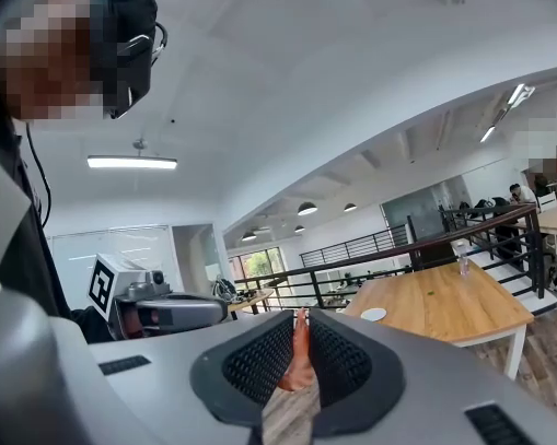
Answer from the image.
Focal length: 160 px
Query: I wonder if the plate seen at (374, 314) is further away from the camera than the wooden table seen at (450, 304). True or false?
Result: true
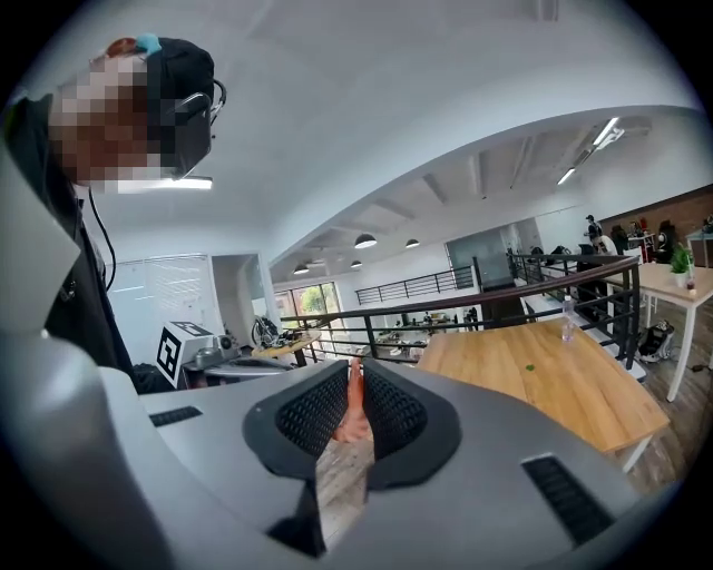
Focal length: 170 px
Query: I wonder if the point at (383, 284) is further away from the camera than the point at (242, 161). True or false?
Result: true
